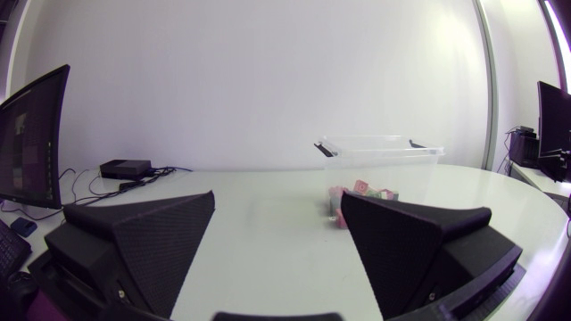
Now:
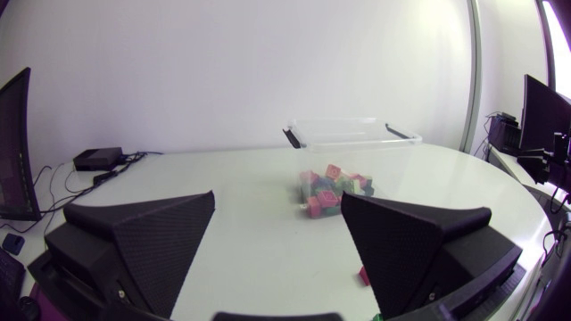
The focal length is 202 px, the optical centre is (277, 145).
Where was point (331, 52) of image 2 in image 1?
[356, 76]
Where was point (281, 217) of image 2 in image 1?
[310, 228]
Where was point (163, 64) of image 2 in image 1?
[197, 84]
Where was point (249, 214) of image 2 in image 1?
[278, 225]
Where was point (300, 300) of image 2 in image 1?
[329, 303]
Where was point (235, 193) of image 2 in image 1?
[265, 207]
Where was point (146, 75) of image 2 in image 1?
[180, 93]
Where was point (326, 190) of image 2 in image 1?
hidden
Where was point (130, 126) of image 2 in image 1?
[161, 141]
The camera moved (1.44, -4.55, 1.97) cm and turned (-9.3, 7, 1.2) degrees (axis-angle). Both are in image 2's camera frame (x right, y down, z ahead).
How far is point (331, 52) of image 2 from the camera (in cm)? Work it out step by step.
In image 1: (356, 76)
Lens distortion: too large to triangulate
Estimated depth ≈ 70.5 cm
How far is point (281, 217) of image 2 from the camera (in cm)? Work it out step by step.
In image 1: (310, 228)
Lens distortion: too large to triangulate
Estimated depth ≈ 41.7 cm
